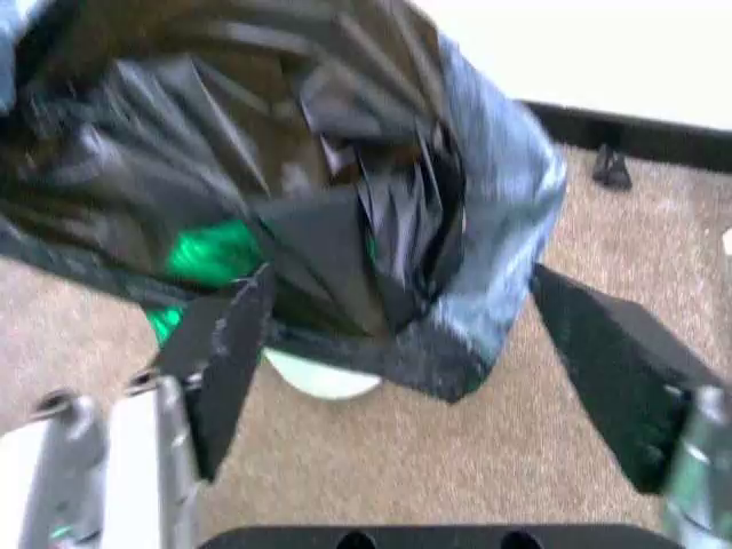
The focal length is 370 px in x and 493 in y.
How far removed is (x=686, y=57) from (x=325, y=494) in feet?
1.921

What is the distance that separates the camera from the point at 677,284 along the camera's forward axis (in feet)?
1.527

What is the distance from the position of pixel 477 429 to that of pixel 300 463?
0.671 feet

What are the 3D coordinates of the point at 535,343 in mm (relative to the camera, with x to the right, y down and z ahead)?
(211, 60, 451)

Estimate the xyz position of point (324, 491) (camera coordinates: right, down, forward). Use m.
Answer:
(-0.043, 0.176, 0.409)

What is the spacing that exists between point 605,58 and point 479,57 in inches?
6.23

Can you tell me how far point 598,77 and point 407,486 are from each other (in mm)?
469

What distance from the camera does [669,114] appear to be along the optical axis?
501mm

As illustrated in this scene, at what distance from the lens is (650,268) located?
0.477 meters

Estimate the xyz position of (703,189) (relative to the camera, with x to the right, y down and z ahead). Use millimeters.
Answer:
(485, -95, 521)

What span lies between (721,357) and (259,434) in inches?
21.42

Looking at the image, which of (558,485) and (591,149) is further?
(591,149)

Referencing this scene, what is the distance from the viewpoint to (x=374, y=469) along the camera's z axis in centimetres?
41.5

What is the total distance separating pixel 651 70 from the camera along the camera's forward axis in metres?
0.472

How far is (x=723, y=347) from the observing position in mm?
430

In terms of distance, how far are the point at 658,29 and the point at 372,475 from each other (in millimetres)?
520

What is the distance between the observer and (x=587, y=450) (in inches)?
15.80

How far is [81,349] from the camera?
49.5 cm

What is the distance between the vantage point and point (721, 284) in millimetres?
462
